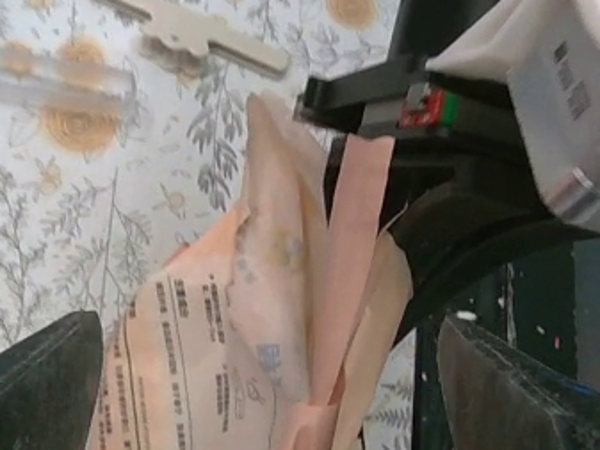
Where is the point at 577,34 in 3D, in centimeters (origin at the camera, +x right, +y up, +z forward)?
(4.9, 3.4, 12.5)

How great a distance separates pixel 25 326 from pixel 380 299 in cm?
25.3

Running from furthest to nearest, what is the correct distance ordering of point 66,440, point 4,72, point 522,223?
point 4,72 → point 522,223 → point 66,440

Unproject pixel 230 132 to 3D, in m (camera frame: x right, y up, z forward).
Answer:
(-0.046, 0.060, 0.459)

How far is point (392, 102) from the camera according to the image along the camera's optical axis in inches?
7.60

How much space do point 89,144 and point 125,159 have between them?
0.023 metres

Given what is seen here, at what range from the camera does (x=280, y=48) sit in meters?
0.488

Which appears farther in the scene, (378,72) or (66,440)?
(378,72)

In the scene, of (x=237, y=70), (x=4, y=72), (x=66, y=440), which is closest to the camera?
(x=66, y=440)

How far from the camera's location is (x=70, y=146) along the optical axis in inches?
16.76

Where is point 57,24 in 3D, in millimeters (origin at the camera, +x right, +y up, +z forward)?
(-156, 129, 447)

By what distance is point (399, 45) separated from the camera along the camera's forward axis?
0.692 feet

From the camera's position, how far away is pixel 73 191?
41.8 centimetres

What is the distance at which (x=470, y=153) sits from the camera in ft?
0.564

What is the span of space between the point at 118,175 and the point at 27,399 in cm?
33.7

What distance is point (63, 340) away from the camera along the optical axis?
0.123 m

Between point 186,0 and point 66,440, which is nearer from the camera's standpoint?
point 66,440

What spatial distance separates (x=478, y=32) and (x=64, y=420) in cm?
11.6

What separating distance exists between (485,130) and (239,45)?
0.334m

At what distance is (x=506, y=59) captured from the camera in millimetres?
148

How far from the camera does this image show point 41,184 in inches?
16.26

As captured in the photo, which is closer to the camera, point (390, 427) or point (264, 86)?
point (390, 427)

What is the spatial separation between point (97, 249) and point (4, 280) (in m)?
0.055
